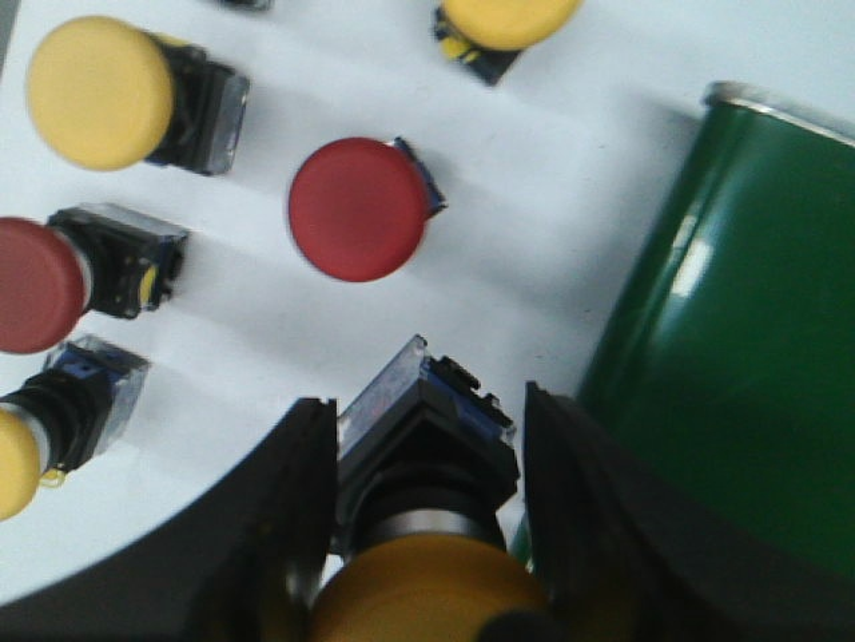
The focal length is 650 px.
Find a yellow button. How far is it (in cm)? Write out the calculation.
Location: (99, 83)
Endpoints: (28, 92), (173, 92)
Span in the image = 173 − 28 = 145 px
Real span ≈ 3.7 cm
Distance from the camera = focal length × real span ÷ span in the image = 650 × 3.7 ÷ 145 = 16.6 cm
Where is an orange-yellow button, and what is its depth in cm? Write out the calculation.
Location: (19, 448)
Endpoints: (20, 420), (20, 510)
Span in the image = 510 − 420 = 90 px
Real span ≈ 2.7 cm
Distance from the camera = focal length × real span ÷ span in the image = 650 × 2.7 ÷ 90 = 19.5 cm
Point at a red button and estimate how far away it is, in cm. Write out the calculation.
Location: (357, 201)
Endpoints: (308, 259), (408, 158)
Span in the image = √((408 − 308)² + (259 − 158)²) = 142 px
Real span ≈ 3.8 cm
Distance from the camera = focal length × real span ÷ span in the image = 650 × 3.8 ÷ 142 = 17.4 cm
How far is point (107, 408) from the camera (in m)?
0.240
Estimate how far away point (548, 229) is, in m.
0.245
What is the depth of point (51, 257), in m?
0.179
